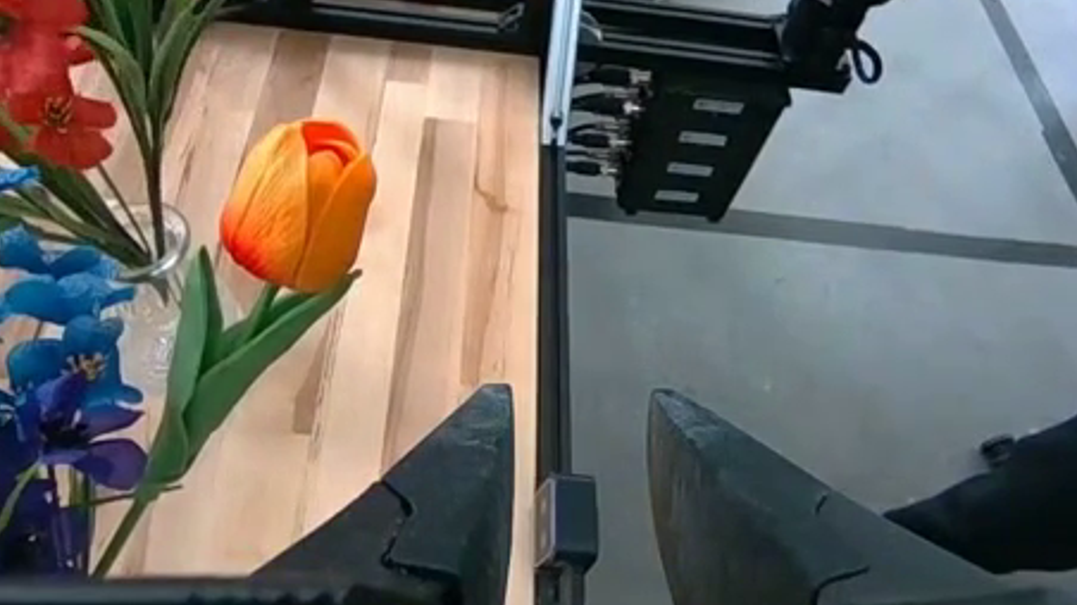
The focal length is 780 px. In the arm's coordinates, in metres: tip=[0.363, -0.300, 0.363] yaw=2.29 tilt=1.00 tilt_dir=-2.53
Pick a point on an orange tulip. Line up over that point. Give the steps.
Orange tulip: at (306, 184)
Spot straight below the gripper: below the picture
Error right in the picture ≈ -0.055 m
Error up in the picture ≈ 0.078 m
Picture right, in the arm's axes = (cos(yaw), sin(yaw)) = (cos(2.29), sin(2.29)) = (-0.659, 0.752)
Picture up, in the arm's axes = (-sin(yaw), cos(yaw)) = (-0.752, -0.659)
Move = error right × picture right + error up × picture up = -0.055 × (-0.659, 0.752) + 0.078 × (-0.752, -0.659) = (-0.022, -0.093) m
New position = tip + move = (0.363, -0.300) + (-0.022, -0.093) = (0.341, -0.393) m
Length of the move = √((-0.022)² + (-0.093)²) = 0.096 m
Already lined up (within 0.02 m)? 0.096 ≥ 0.02, so no
